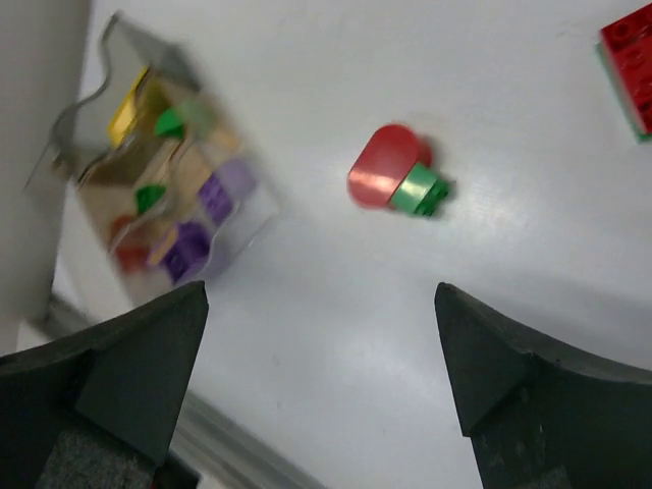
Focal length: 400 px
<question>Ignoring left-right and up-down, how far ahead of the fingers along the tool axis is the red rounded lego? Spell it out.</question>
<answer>Thirteen centimetres.</answer>
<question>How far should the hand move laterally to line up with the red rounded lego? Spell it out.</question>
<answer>Right by four centimetres.</answer>
